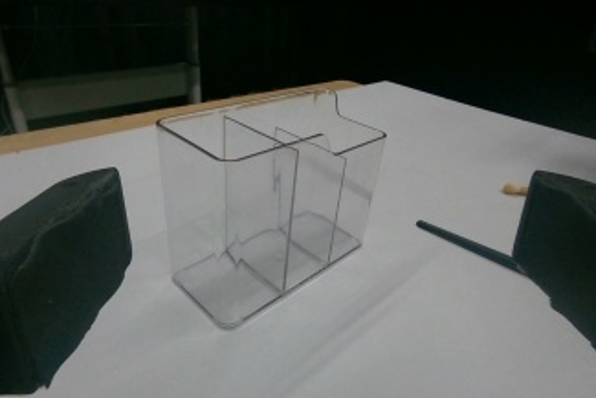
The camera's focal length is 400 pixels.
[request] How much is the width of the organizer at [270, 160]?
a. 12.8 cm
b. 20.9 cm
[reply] a
